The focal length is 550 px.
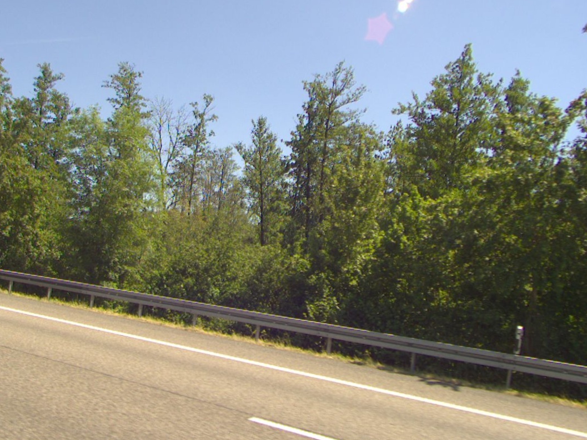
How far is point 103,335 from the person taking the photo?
10.8m

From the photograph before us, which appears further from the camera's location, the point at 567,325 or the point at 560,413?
the point at 567,325

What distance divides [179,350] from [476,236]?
8.22 meters

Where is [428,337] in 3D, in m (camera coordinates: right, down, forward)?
(3.45, 2.94, 14.55)

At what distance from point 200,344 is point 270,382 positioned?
12.4 feet

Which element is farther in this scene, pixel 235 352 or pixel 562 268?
pixel 562 268

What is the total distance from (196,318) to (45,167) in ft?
121

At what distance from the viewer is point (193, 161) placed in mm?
52469

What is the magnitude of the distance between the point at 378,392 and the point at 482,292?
6.28 metres

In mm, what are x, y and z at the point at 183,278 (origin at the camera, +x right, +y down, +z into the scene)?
(-3891, 1990, 18975)

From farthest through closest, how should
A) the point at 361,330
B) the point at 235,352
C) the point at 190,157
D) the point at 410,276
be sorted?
the point at 190,157
the point at 410,276
the point at 361,330
the point at 235,352

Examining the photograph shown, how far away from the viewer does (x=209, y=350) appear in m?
11.0

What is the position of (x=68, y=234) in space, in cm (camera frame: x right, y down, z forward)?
(-936, 55, 2183)

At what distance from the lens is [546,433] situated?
764cm

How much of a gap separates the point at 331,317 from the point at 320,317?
1.26 feet

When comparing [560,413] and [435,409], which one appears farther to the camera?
[560,413]

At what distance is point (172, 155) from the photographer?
5422 cm

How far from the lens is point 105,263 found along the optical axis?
21.2 metres

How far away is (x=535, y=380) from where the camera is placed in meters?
13.5

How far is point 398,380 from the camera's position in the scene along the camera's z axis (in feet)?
35.2

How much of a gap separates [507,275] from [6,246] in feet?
64.2

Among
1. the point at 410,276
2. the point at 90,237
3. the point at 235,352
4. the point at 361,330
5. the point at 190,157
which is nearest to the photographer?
the point at 235,352

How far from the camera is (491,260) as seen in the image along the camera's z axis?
15.5m
